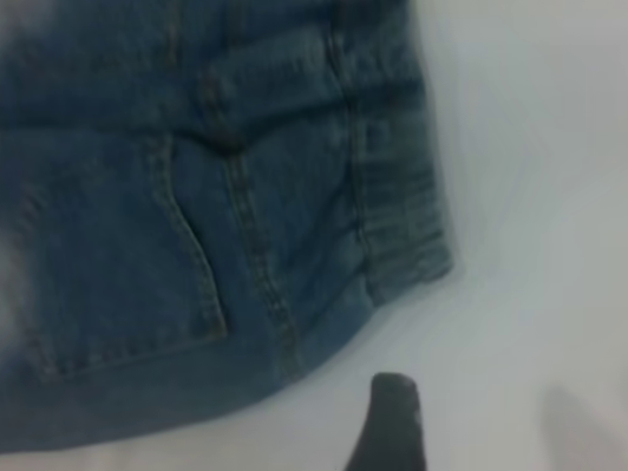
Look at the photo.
Which of the point at column 1, row 51 or the point at column 189, row 303 is the shorter distance from the camera?
Answer: the point at column 189, row 303
distance camera the waistband located at column 401, row 201
Answer: 340 millimeters
distance from the waistband located at column 401, row 201 to the point at column 360, row 193?
Answer: 20 millimeters
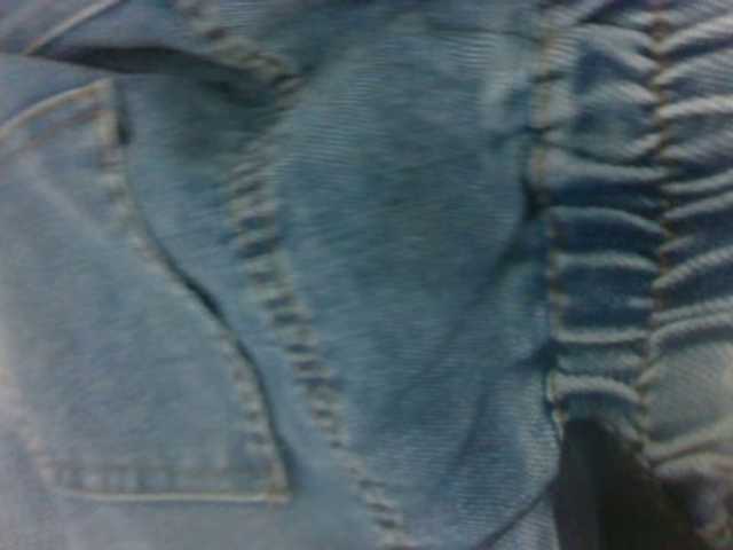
Which of the gathered waistband located at column 640, row 229 or the point at column 419, row 499 is the shorter distance from the camera?
Answer: the gathered waistband located at column 640, row 229
distance camera the point at column 197, row 379
Answer: 188 millimeters
distance from the point at column 487, row 456 to the gathered waistband located at column 640, row 229?
Answer: 49 millimeters
